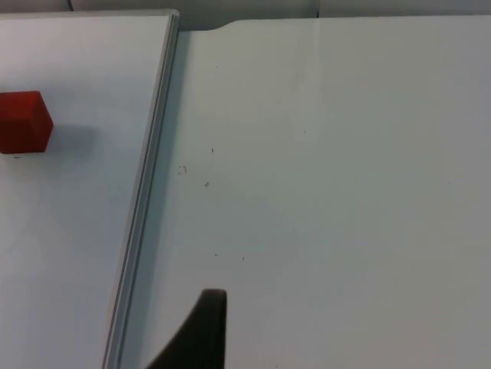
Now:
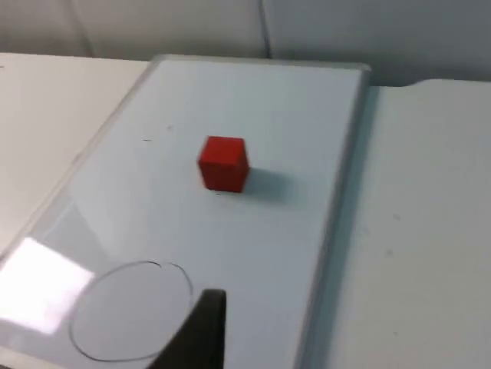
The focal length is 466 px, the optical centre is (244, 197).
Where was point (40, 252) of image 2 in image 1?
out of view
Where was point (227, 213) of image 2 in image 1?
[32, 177]
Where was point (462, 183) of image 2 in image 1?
[272, 115]
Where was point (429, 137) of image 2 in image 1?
[240, 76]
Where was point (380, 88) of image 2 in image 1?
[191, 33]
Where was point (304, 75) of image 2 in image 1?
[109, 25]
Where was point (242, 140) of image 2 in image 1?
[37, 93]
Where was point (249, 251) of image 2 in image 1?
[62, 213]
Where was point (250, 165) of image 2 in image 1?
[53, 122]
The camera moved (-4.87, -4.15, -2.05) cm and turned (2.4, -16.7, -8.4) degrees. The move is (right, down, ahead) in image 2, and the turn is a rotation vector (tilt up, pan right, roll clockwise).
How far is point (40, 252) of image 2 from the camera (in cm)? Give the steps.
In image 1: out of view, so can't triangulate
Depth by eye ≈ 58.7 cm
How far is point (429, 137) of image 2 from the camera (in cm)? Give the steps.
In image 1: (240, 76)
Lens distortion: small
Corrected for the turn = (240, 76) rotated by (-2.4, 16.7, 8.4) degrees = (396, 103)
Shift in y = 103 − 137 = -34 px
Pixels from centre = 103 − 197 = -94 px
Depth = (focal length × move down − pixels from centre × move ahead) / shift = (466 × (-4.15) − (-94) × (-2.05)) / (-34) = (-1933.9 − 192.7) / (-34) = -2126.6 / (-34) = 62.5 cm
